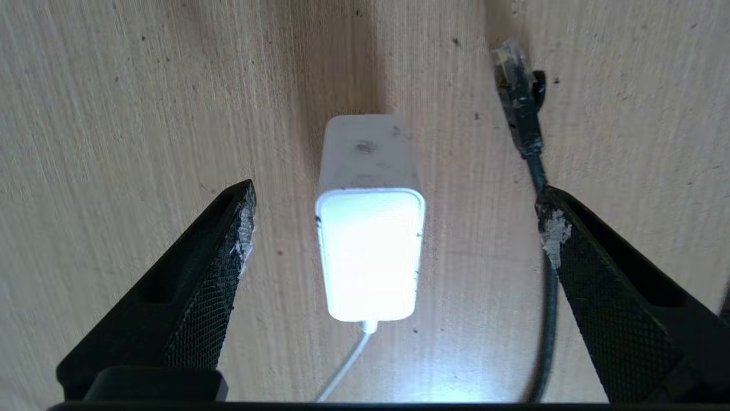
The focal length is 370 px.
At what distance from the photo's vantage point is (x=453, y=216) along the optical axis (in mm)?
164

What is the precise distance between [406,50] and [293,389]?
0.574 feet

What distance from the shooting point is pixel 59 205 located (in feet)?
0.517

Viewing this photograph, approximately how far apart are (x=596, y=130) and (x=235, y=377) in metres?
0.207

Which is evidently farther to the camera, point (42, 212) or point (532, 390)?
point (532, 390)

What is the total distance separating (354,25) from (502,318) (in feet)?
0.484

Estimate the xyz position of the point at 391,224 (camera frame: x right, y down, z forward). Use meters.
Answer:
(0.007, 0.004, 0.098)

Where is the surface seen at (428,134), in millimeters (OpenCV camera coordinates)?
(25, -31, 149)

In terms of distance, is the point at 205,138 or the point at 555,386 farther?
the point at 555,386

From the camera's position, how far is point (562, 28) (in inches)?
5.25

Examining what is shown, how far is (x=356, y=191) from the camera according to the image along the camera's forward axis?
0.093 meters

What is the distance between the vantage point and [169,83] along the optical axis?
0.140 meters

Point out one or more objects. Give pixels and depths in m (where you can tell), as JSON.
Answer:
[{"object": "ethernet cable", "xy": [528, 132]}, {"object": "thin white cord", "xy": [348, 365]}, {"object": "adapter", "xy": [370, 252], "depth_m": 0.104}]

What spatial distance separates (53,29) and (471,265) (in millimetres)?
190

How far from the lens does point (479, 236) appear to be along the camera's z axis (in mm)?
167

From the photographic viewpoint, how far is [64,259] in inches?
6.61

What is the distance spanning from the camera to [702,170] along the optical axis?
0.154 m
